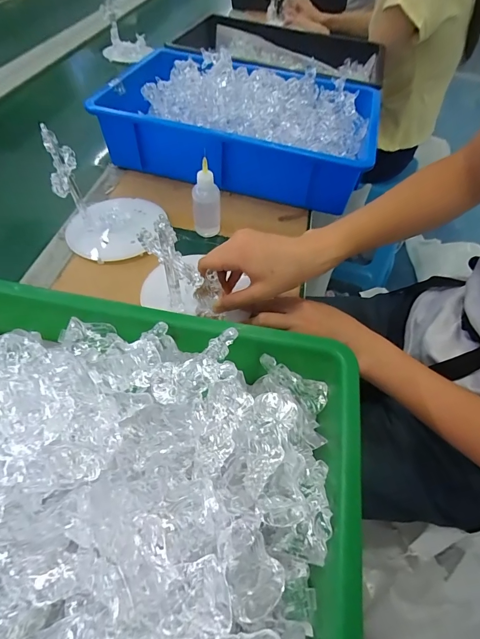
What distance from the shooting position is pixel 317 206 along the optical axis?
0.526 metres

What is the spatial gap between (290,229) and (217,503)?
0.396 meters

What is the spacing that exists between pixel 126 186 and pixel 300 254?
0.340 meters

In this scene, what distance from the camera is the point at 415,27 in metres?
0.746

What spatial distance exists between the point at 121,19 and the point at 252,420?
54.65 inches

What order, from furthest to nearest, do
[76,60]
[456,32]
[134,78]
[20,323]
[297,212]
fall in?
[76,60] → [456,32] → [134,78] → [297,212] → [20,323]

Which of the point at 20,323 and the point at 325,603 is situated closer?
the point at 325,603

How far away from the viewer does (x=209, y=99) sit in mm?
534

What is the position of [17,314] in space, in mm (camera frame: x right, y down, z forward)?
(-197, -3, 314)

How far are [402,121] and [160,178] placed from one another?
0.717 metres

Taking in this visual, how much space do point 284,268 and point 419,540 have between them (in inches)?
15.83

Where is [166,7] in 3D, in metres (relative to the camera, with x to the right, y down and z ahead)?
(-0.270, -1.160, 1.342)

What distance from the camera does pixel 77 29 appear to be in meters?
0.968

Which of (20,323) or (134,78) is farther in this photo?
(134,78)

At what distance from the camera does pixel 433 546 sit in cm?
43.4

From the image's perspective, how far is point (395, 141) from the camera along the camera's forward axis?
0.958 m

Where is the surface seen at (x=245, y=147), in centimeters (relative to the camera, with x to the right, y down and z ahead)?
(0.9, -23.2, 47.8)

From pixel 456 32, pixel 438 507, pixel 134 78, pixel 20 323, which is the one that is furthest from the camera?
pixel 456 32

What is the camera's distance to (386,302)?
0.558 meters

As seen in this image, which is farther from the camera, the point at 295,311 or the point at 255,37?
the point at 255,37

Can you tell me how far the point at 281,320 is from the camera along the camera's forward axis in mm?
348

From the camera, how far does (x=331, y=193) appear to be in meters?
0.509

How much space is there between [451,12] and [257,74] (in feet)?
1.702
